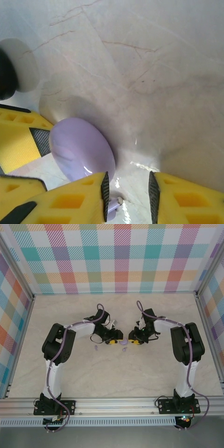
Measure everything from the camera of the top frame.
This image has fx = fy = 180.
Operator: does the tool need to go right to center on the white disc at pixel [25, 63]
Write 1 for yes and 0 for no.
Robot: 0
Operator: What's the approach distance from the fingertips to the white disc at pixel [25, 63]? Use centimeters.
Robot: 7.0 centimeters
